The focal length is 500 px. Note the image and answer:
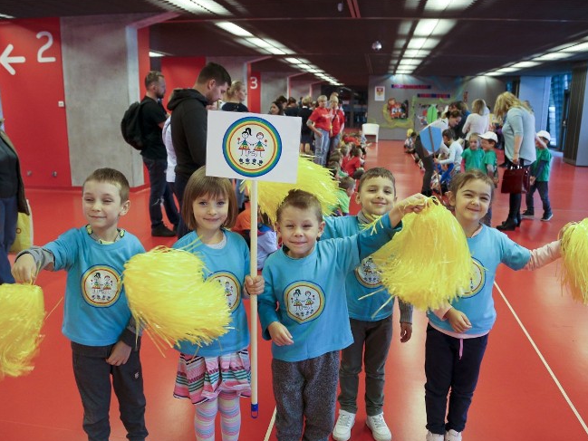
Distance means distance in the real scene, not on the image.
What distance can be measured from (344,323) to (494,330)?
196 centimetres

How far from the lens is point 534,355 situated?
10.1ft

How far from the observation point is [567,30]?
346 inches

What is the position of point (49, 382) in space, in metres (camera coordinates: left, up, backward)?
(1.31, -0.87, -2.69)

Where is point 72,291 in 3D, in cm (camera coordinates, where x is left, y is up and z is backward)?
(78, -25, -178)

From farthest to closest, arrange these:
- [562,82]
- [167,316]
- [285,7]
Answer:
[562,82]
[285,7]
[167,316]

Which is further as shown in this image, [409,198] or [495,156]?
[495,156]

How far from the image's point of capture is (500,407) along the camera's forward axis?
8.21 feet

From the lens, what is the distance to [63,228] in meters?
5.87

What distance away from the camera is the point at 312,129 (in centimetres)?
903

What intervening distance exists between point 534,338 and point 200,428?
2.43 meters

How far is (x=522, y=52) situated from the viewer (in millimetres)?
12090

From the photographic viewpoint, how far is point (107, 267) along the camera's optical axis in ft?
5.76

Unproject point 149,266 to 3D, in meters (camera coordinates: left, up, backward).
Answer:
(0.46, -0.15, -1.59)

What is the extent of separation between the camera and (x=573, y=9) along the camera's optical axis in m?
7.04

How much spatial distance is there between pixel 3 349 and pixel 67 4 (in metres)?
6.60

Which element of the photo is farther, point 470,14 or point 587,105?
point 587,105

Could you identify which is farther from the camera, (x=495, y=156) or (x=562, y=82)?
(x=562, y=82)

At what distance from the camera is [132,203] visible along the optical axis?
7578 millimetres

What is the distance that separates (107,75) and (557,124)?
1676 cm

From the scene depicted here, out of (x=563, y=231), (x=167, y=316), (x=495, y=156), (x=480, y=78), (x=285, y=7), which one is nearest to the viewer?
(x=167, y=316)

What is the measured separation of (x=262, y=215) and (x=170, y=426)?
1.15 meters

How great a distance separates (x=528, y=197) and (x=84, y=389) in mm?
6536
